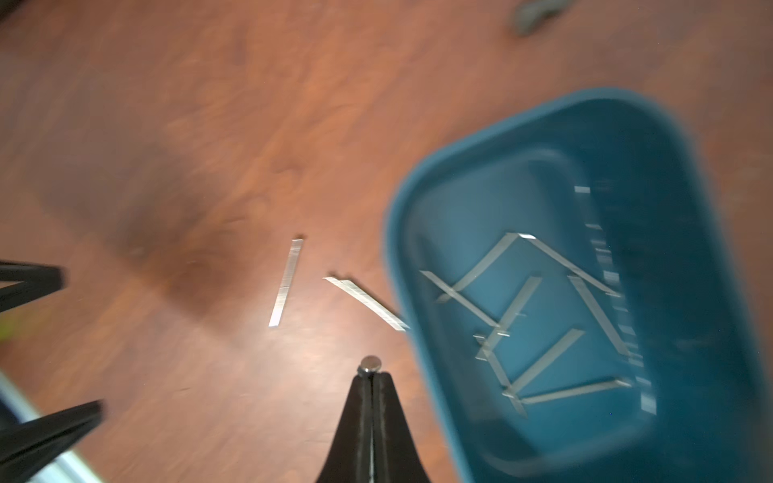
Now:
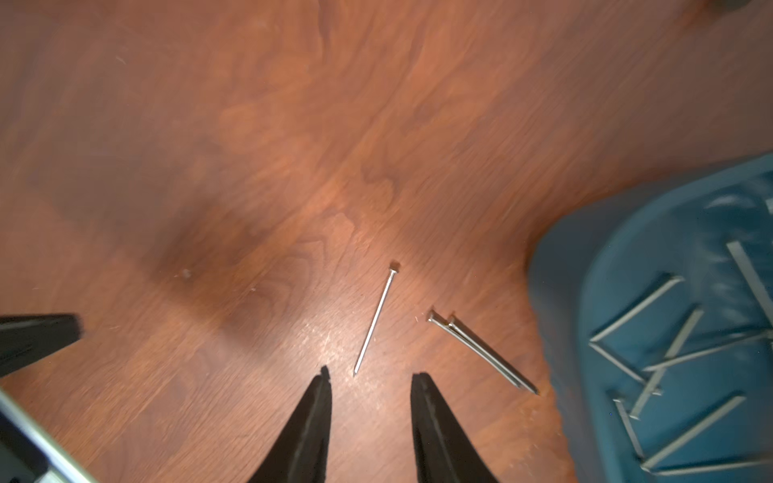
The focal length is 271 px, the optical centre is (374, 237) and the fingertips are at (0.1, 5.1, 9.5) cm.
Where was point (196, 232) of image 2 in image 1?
[147, 217]
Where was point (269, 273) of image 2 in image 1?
[204, 247]
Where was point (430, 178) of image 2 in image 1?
[324, 166]
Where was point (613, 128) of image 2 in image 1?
[457, 122]
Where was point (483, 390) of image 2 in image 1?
[379, 338]
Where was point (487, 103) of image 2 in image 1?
[361, 109]
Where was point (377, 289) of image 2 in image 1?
[287, 256]
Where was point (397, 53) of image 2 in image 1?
[293, 76]
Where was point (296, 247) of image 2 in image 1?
[224, 225]
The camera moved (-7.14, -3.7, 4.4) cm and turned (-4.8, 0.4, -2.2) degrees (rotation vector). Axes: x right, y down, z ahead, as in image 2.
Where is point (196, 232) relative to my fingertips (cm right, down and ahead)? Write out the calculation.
Same point in image 1: (147, 217)
Lens distortion: small
With the camera's turn undone = (147, 217) rotated by (4.8, -0.4, 2.2) degrees = (143, 185)
Shift in x = 143 - 196 = -53 px
Pixels from centre = 143 - 374 = -231 px
Depth = (focal length * move right - pixels from centre * move ahead) / shift = (271 * (-7.14) - (-231) * 4.4) / (-53) = (-1934.94 - (-1016.4)) / (-53) = -918.54 / (-53) = 17.3 cm
Right of the camera = (x - centre x) * depth / focal length = (196 - 374) * 17.3 / 271 = -11.4 cm
Down from the camera = (y - centre y) * depth / focal length = (232 - 237) * 17.3 / 271 = -0.3 cm
Offset = (right, down, depth) - fingertips = (-11.4, -0.3, 17.3) - (0.1, 5.1, 9.5) = (-11.5, -5.4, 7.8) cm
If I closed now, would that point be between the fingertips? no
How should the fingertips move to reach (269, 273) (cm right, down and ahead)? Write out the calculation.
Same point in image 1: (204, 247)
Lens distortion: small
With the camera's turn undone = (204, 247) rotated by (4.8, -0.4, 2.2) degrees = (201, 218)
Shift in x = 201 - 269 = -68 px
Pixels from centre = 201 - 374 = -173 px
Depth = (focal length * move right - pixels from centre * move ahead) / shift = (271 * (-7.14) - (-173) * 4.4) / (-68) = (-1934.94 - (-761.2)) / (-68) = -1173.74 / (-68) = 17.3 cm
Right of the camera ≈ -6.7 cm
Down from the camera ≈ 2.1 cm
Offset = (right, down, depth) - fingertips = (-6.7, 2.1, 17.3) - (0.1, 5.1, 9.5) = (-6.8, -3.0, 7.8) cm
If I closed now, would that point be between the fingertips? no
